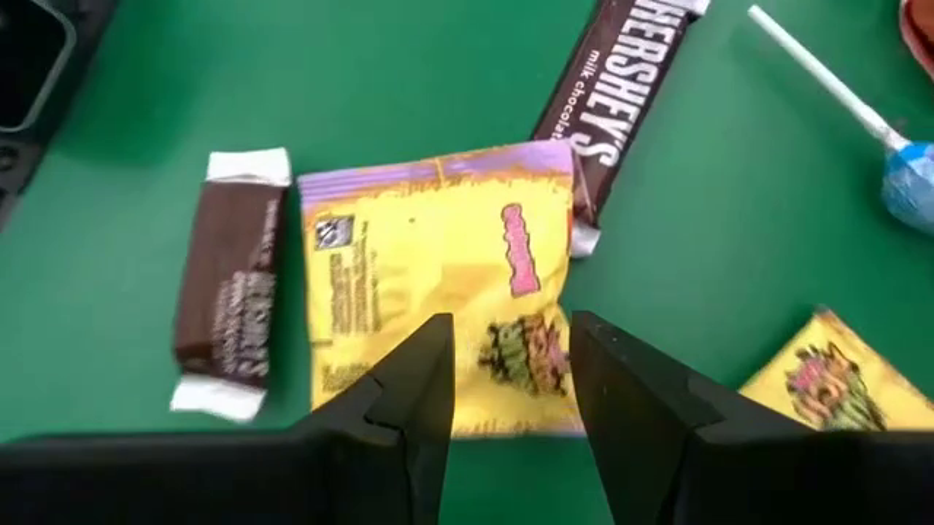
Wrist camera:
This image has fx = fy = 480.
(1) What's the planar correction from the current tool axis to the blue lollipop at <904, 184>? In cm, please. Don't use digits.
Solution: Ten centimetres to the right, then three centimetres up
(2) Along the line the hand is pointing, how far ahead of the fingertips does the blue lollipop at <904, 184> lie? In cm, please. Don't use digits.
Solution: Two centimetres
(3) What forward advance puts the fingertips level with the small brown bar at <234, 285>? In cm, please. Don't use digits.
Solution: Three centimetres
(4) how much up/down does the arm need to go, in the gripper's frame, to face the yellow candy packet at <437, 277> straight on
In cm, please. Don't use digits.
Solution: One centimetre up
